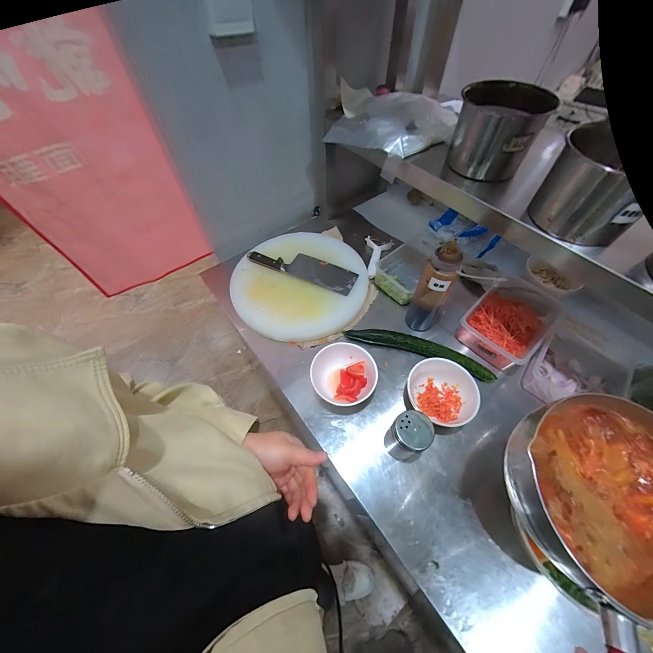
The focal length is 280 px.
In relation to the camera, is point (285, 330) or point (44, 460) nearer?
point (44, 460)

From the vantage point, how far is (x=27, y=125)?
55.1 cm

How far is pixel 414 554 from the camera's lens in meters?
0.46

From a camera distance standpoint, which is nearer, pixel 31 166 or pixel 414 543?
pixel 414 543

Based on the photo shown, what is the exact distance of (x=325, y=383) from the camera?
0.60 meters

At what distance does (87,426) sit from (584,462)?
19.90 inches

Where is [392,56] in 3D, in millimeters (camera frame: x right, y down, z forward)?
(167, -679, 693)

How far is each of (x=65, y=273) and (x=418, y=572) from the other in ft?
8.89

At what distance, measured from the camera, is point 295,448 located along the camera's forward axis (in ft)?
1.12

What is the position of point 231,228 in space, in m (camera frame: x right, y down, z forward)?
(-0.322, -0.332, 0.932)

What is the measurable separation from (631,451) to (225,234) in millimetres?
1039

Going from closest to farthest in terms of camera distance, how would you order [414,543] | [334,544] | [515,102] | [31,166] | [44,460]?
[44,460] < [414,543] < [515,102] < [31,166] < [334,544]

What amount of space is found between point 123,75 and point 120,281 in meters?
0.52

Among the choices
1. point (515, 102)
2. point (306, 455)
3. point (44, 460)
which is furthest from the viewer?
point (515, 102)

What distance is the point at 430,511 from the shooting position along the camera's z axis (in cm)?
48.8

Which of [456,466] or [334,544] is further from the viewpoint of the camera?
[334,544]

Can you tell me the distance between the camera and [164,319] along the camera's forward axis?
1.76 metres

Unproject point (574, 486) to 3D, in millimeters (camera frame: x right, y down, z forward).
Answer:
(297, 192, 329)

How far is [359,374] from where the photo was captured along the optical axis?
573 mm

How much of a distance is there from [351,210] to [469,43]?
1.982ft

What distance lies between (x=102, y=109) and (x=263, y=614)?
0.89 meters

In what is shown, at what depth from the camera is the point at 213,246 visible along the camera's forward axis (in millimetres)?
948

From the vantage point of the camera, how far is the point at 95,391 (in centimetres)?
18.5
